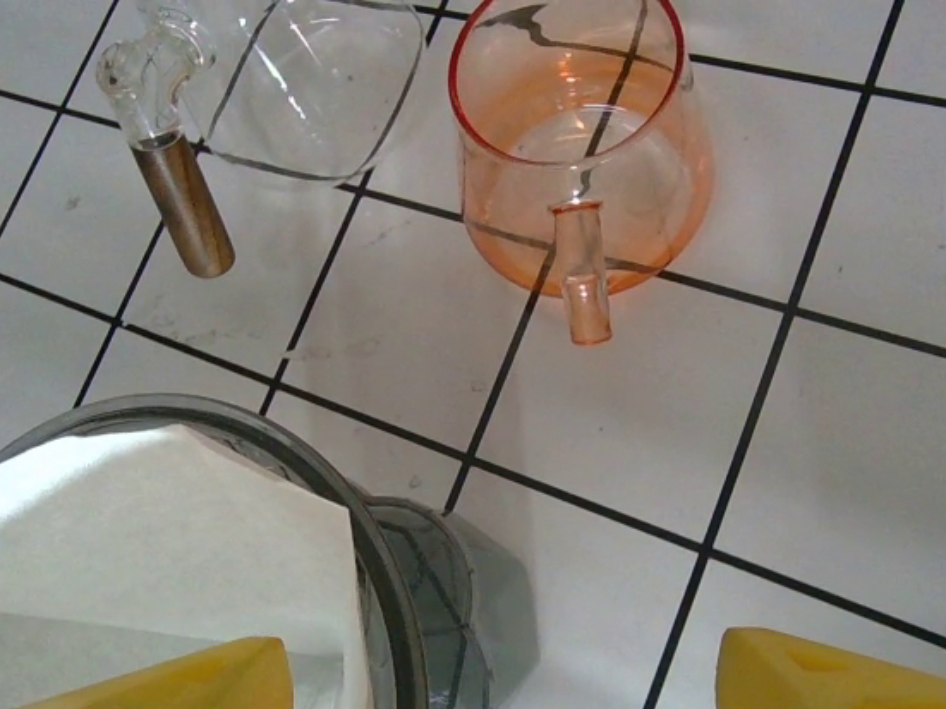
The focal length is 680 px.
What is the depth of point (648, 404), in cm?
27.0
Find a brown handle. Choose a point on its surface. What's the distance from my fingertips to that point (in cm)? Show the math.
Where the fingertips would meet: at (500, 669), depth ~ 9.3 cm
Brown handle: at (170, 172), depth ~ 25.2 cm
Forward = object depth - fingertip depth = 25.2 - 9.3 = 15.9 cm
Right of the fingertips ~ -12.0 cm
Down from the fingertips ~ -12.7 cm
Total distance = sqrt(forward**2 + right**2 + down**2) = sqrt(15.9**2 + (-12.0)**2 + (-12.7)**2) = 23.6 cm
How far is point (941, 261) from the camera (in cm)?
25.6
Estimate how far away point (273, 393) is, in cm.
31.0
